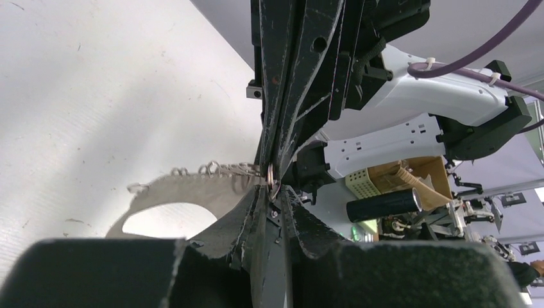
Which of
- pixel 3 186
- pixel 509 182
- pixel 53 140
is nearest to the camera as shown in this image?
pixel 3 186

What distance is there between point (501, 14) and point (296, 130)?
0.657 metres

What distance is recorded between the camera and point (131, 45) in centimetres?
44.3

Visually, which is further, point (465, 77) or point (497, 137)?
point (497, 137)

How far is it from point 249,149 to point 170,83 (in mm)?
204

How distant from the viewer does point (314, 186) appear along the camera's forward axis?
576 millimetres

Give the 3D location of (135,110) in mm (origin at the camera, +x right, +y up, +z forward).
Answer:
(-211, 70, 416)

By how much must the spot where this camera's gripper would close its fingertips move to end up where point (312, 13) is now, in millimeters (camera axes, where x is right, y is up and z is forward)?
(22, 100, 8)

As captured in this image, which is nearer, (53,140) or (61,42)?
(53,140)

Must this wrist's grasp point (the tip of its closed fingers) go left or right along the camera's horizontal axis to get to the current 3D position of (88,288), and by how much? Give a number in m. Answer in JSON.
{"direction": "left", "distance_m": 0.019}

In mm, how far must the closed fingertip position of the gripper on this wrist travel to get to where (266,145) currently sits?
28

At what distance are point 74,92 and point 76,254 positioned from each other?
0.410m

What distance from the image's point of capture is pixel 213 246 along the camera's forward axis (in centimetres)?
6.9

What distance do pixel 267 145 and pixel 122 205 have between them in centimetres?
28.7

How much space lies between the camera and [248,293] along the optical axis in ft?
0.242

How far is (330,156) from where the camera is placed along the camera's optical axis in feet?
1.793

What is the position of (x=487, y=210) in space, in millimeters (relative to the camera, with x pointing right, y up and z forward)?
(2814, -716, 3654)

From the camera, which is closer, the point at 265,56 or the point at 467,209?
the point at 265,56

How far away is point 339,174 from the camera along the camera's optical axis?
0.548m

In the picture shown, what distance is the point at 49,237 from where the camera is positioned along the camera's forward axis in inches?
11.57

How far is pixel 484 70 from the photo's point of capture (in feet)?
1.189

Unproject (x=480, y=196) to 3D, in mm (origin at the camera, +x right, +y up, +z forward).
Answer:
(2677, -520, 3599)

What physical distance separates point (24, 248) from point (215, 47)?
0.485m

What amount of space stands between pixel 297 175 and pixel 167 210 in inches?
10.54

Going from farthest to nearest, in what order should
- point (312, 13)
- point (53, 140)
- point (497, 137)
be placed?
1. point (497, 137)
2. point (53, 140)
3. point (312, 13)

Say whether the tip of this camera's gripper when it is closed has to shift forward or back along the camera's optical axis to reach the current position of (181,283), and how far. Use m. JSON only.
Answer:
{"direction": "back", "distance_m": 0.115}

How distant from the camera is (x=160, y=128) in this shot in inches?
17.33
